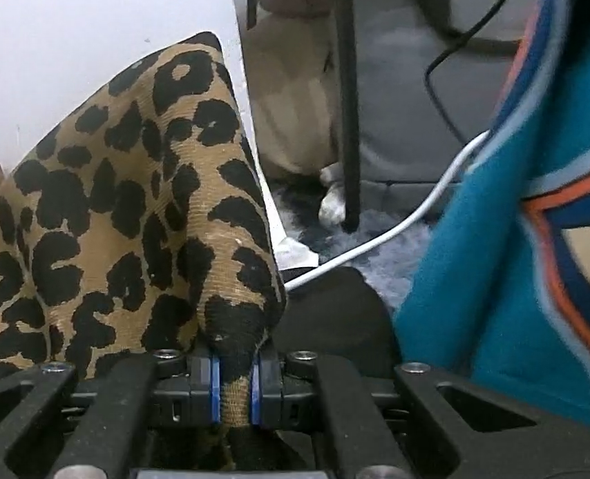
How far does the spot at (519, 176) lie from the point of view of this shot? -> 22 centimetres
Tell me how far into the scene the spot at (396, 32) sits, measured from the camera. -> 54 centimetres
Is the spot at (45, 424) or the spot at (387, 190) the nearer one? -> the spot at (45, 424)
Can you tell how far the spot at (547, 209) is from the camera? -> 22 centimetres
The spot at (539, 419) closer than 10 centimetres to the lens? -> yes
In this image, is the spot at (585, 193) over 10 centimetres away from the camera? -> yes
